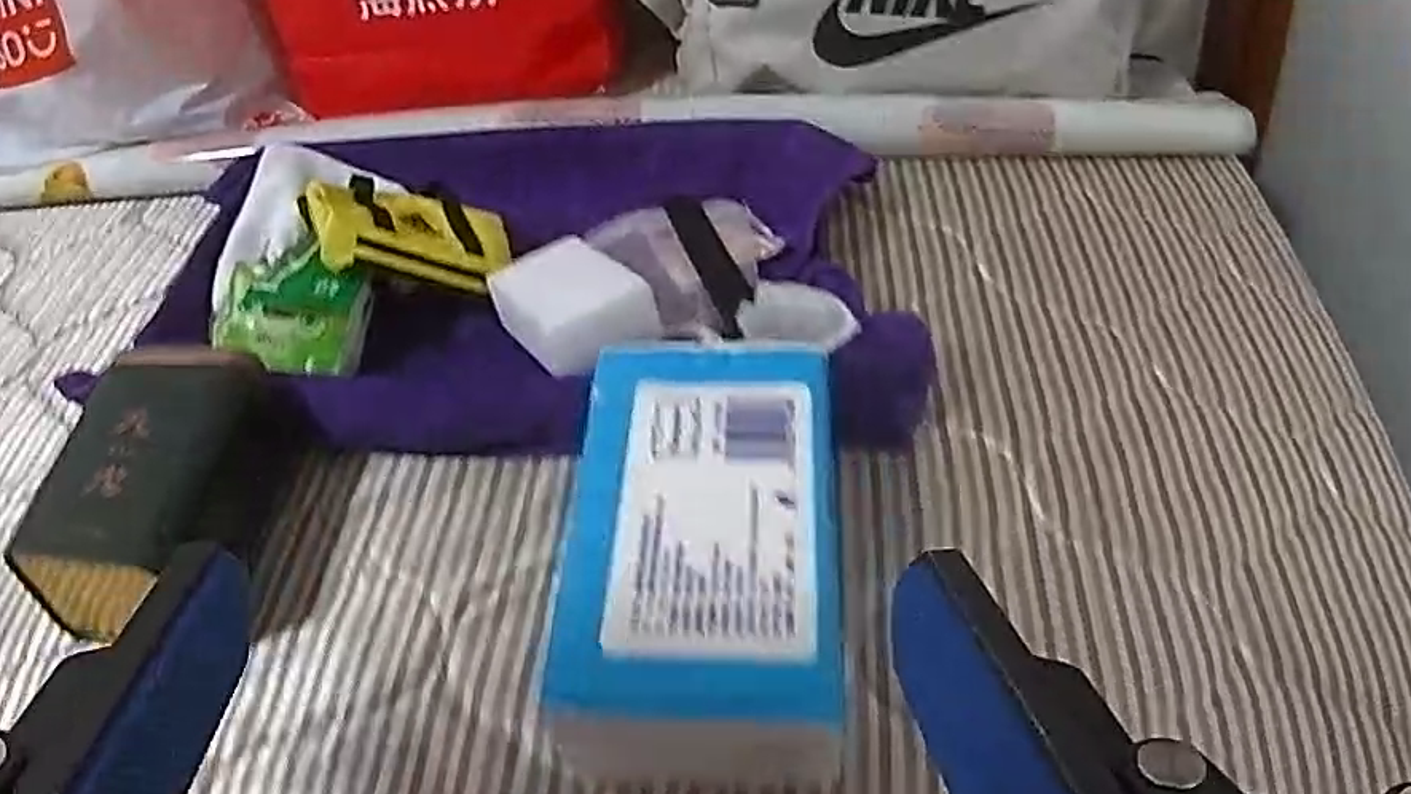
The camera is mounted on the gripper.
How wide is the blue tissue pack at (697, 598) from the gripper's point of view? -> Approximately 0.088m.
